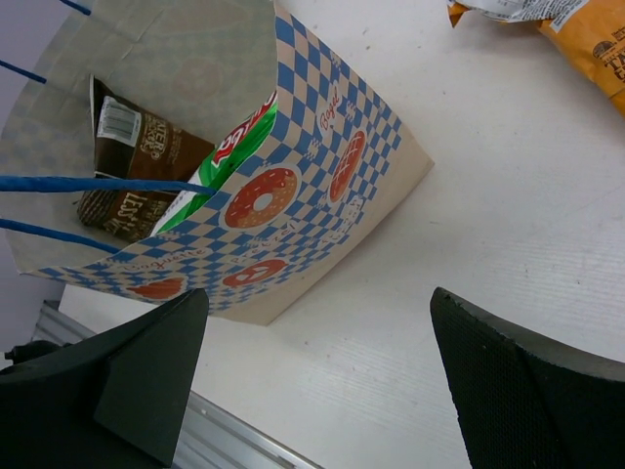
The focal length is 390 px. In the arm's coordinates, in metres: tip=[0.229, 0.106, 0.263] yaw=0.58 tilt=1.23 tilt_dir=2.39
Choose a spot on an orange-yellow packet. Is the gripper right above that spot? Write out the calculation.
Orange-yellow packet: at (584, 28)
Spot straight below the gripper: (466, 324)
Gap right in the image ≈ 0.125 m
Gap up in the image ≈ 0.216 m
Image right, in the arm's axes = (cos(yaw), sin(yaw)) = (cos(0.58), sin(0.58)) = (0.836, 0.548)
Image up, in the arm's axes = (-sin(yaw), cos(yaw)) = (-0.548, 0.836)
Move = gap right × image right + gap up × image up = 0.125 × (0.836, 0.548) + 0.216 × (-0.548, 0.836) = (-0.014, 0.249) m
New position = tip + move = (0.229, 0.106) + (-0.014, 0.249) = (0.215, 0.355) m
Distance to move = √((-0.014)² + 0.249²) = 0.249 m
Lined up (within 0.02 m)? 0.249 ≥ 0.02, so no
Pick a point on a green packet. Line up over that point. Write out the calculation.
Green packet: at (246, 139)
Spot straight below the gripper: (466, 324)
Gap right in the image ≈ -0.058 m
Gap up in the image ≈ 0.091 m
Image right, in the arm's axes = (cos(yaw), sin(yaw)) = (cos(0.58), sin(0.58)) = (0.836, 0.548)
Image up, in the arm's axes = (-sin(yaw), cos(yaw)) = (-0.548, 0.836)
Move = gap right × image right + gap up × image up = -0.058 × (0.836, 0.548) + 0.091 × (-0.548, 0.836) = (-0.098, 0.044) m
New position = tip + move = (0.229, 0.106) + (-0.098, 0.044) = (0.131, 0.150) m
Distance to move = √((-0.098)² + 0.044²) = 0.107 m
Lined up already (within 0.02 m)? 0.107 ≥ 0.02, so no
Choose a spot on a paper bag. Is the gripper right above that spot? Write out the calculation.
Paper bag: at (200, 63)
Spot straight below the gripper: (466, 324)
Gap right in the image ≈ -0.175 m
Gap up in the image ≈ 0.234 m
Image right, in the arm's axes = (cos(yaw), sin(yaw)) = (cos(0.58), sin(0.58)) = (0.836, 0.548)
Image up, in the arm's axes = (-sin(yaw), cos(yaw)) = (-0.548, 0.836)
Move = gap right × image right + gap up × image up = -0.175 × (0.836, 0.548) + 0.234 × (-0.548, 0.836) = (-0.275, 0.100) m
New position = tip + move = (0.229, 0.106) + (-0.275, 0.100) = (-0.046, 0.206) m
Distance to move = √((-0.275)² + 0.100²) = 0.293 m
Lined up (within 0.02 m)? 0.293 ≥ 0.02, so no
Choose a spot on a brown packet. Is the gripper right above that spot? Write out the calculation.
Brown packet: at (140, 146)
Spot straight below the gripper: (466, 324)
Gap right in the image ≈ -0.228 m
Gap up in the image ≈ 0.155 m
Image right, in the arm's axes = (cos(yaw), sin(yaw)) = (cos(0.58), sin(0.58)) = (0.836, 0.548)
Image up, in the arm's axes = (-sin(yaw), cos(yaw)) = (-0.548, 0.836)
Move = gap right × image right + gap up × image up = -0.228 × (0.836, 0.548) + 0.155 × (-0.548, 0.836) = (-0.276, 0.005) m
New position = tip + move = (0.229, 0.106) + (-0.276, 0.005) = (-0.047, 0.111) m
Distance to move = √((-0.276)² + 0.005²) = 0.276 m
Lined up (within 0.02 m)? 0.276 ≥ 0.02, so no
